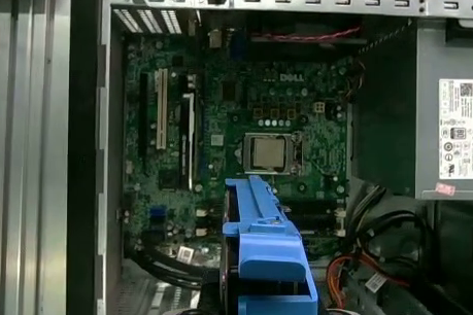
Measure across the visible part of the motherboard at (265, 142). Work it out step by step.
Actual size ≈ 24.2 cm
Endpoints: (125, 141), (346, 144)
Size in pixels = √((346 - 125)² + (144 - 141)²) = 221 px
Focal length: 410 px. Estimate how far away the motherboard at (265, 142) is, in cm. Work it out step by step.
Depth = focal length × actual size / size in pixels = 410 × 24.2 / 221 = 44.9 cm
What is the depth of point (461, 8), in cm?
29.8
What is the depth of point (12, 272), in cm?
45.3
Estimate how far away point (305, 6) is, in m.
0.292
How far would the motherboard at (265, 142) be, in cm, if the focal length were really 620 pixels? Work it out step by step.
Depth = focal length × actual size / size in pixels = 620 × 24.2 / 221 = 67.9 cm
